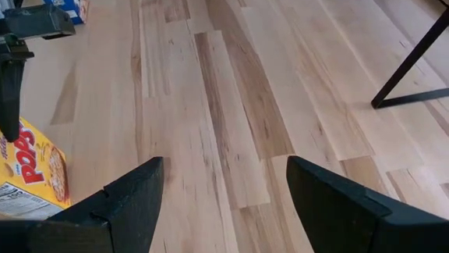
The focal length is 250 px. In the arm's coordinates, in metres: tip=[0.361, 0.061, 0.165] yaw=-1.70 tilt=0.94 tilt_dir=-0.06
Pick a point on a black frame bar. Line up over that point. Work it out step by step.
Black frame bar: pixel (380, 102)
Where the gripper would land: (231, 236)
Offset right in the picture ≈ 0.191 m
Offset up in the picture ≈ 0.149 m
Picture right, in the arm's axes = (cos(yaw), sin(yaw)) = (cos(-1.70), sin(-1.70)) = (-0.129, -0.992)
Picture up, in the arm's axes = (-sin(yaw), cos(yaw)) = (0.992, -0.129)
Move = offset right × picture right + offset up × picture up = 0.191 × (-0.129, -0.992) + 0.149 × (0.992, -0.129) = (0.123, -0.209) m
Target = tip + move = (0.361, 0.061) + (0.123, -0.209) = (0.484, -0.148) m
Length of the move = √(0.123² + (-0.209)²) = 0.243 m
Lined up before the move (within 0.02 m)? 0.243 ≥ 0.02, so no
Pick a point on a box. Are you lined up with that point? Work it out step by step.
Box: pixel (8, 176)
Where the gripper would land: (231, 236)
Offset right in the picture ≈ -0.171 m
Offset up in the picture ≈ 0.027 m
Picture right, in the arm's axes = (cos(yaw), sin(yaw)) = (cos(-1.70), sin(-1.70)) = (-0.129, -0.992)
Picture up, in the arm's axes = (-sin(yaw), cos(yaw)) = (0.992, -0.129)
Move = offset right × picture right + offset up × picture up = -0.171 × (-0.129, -0.992) + 0.027 × (0.992, -0.129) = (0.049, 0.166) m
Target = tip + move = (0.361, 0.061) + (0.049, 0.166) = (0.410, 0.227) m
Length of the move = √(0.049² + 0.166²) = 0.173 m
Lined up (within 0.02 m)? 0.173 ≥ 0.02, so no
